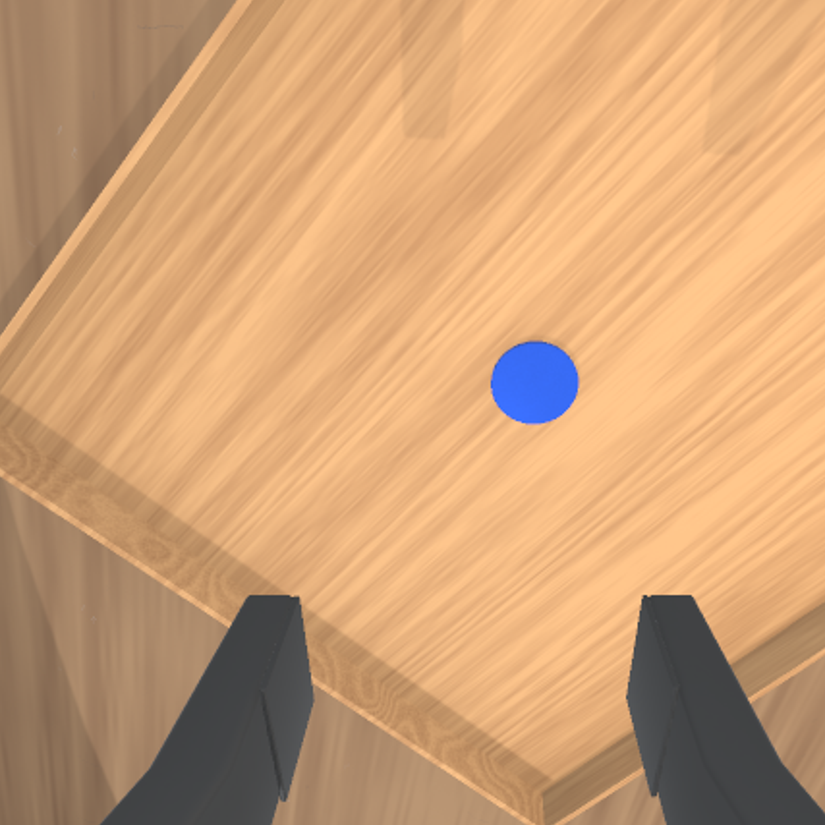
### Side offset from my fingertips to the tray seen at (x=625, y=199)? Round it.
4 cm right

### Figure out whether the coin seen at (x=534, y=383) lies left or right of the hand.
right

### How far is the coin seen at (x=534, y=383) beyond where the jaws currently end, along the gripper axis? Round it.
9 cm

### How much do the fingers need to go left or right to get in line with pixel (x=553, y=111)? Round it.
2 cm right

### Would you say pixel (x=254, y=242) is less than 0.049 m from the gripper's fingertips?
no

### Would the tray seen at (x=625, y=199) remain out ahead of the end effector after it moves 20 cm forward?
no

